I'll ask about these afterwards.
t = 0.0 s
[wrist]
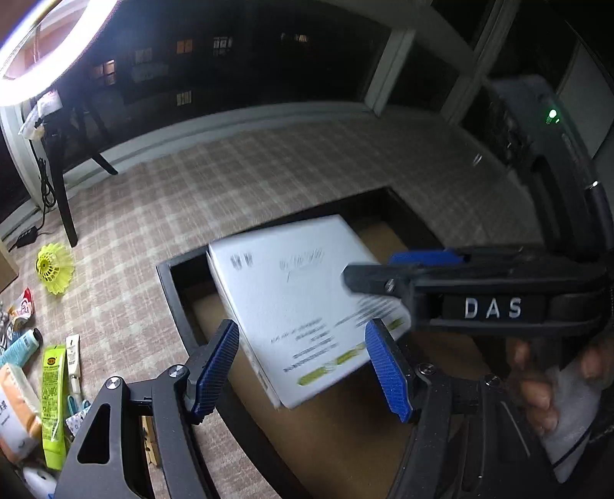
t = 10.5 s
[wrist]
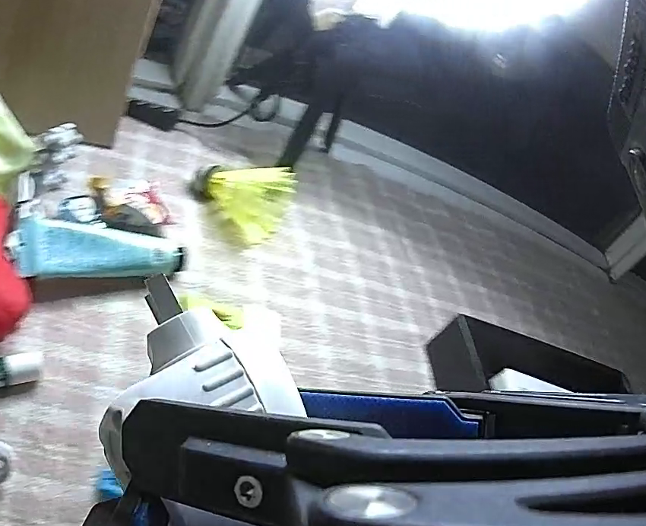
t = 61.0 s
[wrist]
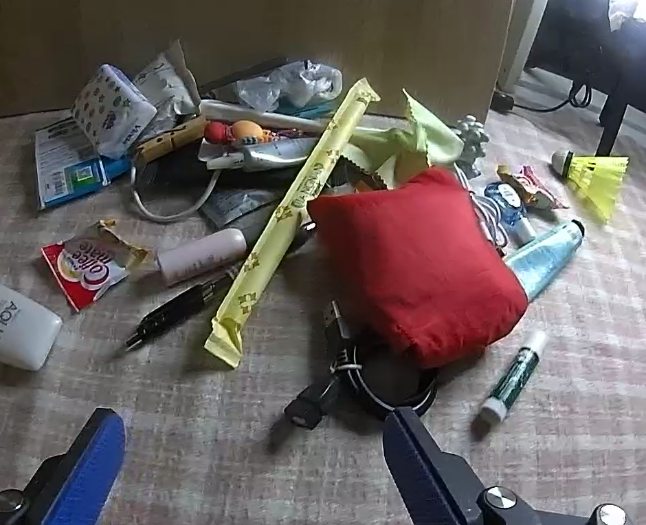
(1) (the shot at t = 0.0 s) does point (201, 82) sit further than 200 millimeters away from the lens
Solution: yes
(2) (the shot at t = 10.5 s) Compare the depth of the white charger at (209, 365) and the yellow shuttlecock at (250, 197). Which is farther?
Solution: the yellow shuttlecock
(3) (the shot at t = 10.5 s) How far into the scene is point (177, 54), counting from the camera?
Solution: 471 millimeters
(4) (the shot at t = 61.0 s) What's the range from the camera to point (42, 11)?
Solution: 274 millimeters
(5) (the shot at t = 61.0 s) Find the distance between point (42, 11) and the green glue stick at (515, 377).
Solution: 468 millimeters
